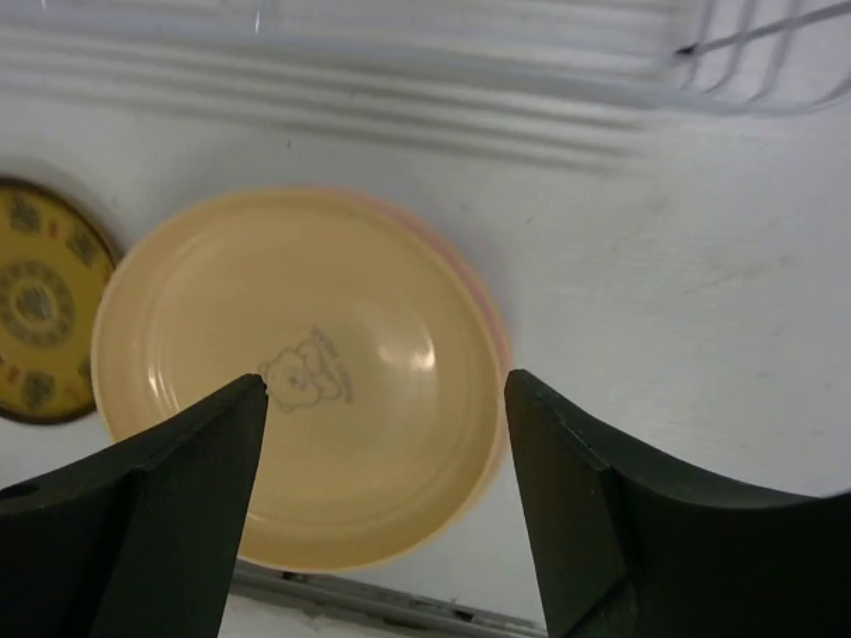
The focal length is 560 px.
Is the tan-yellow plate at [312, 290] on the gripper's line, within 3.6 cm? no
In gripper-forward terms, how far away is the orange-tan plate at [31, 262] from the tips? 15.0 cm
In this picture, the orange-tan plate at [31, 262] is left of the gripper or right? left
